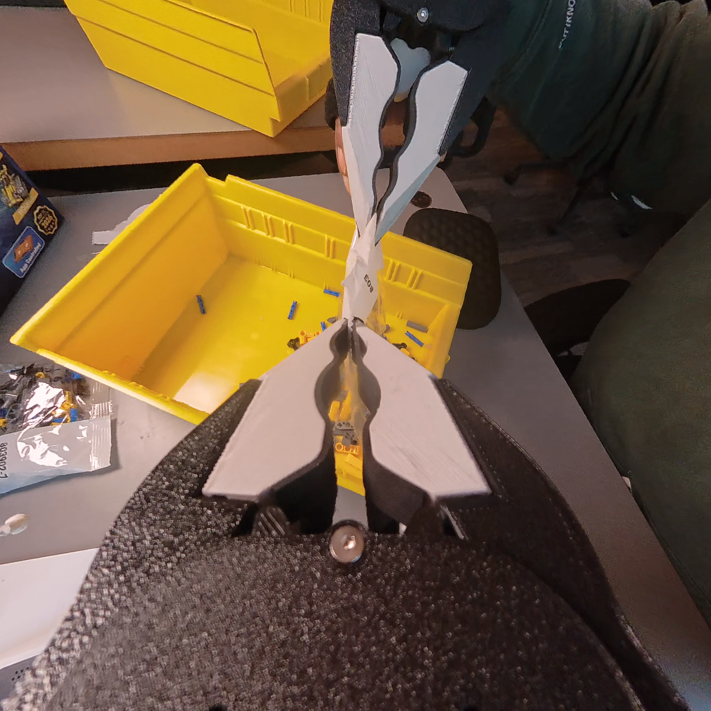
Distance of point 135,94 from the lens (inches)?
15.2 inches

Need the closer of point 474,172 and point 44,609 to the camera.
point 44,609

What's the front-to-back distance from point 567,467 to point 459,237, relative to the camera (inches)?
3.7 inches

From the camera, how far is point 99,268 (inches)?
9.2 inches

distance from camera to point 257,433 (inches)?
3.1 inches

